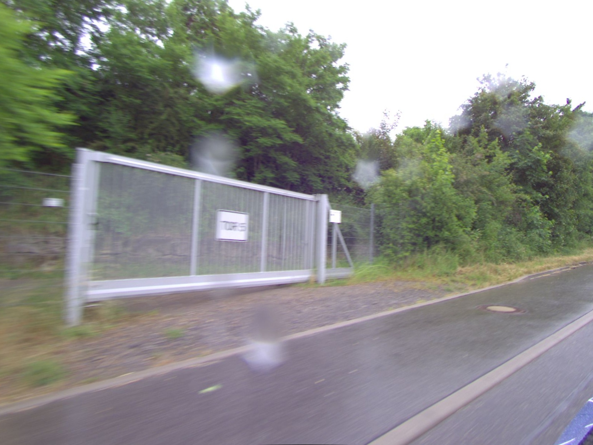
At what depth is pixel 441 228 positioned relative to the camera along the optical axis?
11553 mm

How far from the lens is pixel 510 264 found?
11.6m

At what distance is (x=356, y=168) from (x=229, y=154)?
26.1ft

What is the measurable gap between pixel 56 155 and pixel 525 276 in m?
14.1

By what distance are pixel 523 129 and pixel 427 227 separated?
27.9 feet

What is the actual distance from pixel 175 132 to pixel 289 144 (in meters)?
4.79

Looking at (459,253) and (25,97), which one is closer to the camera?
(25,97)

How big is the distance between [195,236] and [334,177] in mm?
11713

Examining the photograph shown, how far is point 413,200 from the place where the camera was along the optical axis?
11.0 meters

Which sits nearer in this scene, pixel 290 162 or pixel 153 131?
pixel 153 131

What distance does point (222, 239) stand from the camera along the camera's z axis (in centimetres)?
693

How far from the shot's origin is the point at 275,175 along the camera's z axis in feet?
46.4

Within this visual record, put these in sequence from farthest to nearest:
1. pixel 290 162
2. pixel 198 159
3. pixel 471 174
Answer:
pixel 290 162, pixel 198 159, pixel 471 174

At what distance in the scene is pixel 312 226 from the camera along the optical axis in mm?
9184

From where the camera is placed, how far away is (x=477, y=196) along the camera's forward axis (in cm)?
1216

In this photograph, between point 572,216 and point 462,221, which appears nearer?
point 462,221

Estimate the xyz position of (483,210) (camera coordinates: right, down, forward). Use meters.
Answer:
(6.16, -0.40, 12.00)

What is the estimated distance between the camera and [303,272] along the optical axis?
344 inches

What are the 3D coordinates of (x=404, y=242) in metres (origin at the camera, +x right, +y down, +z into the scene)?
(3.26, 0.57, 11.00)

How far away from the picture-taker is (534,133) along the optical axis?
48.8ft

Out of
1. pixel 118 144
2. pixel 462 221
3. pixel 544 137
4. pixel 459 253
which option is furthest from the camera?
pixel 544 137

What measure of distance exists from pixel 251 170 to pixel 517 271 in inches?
402

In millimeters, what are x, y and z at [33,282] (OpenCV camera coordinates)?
(-3462, 754, 4934)
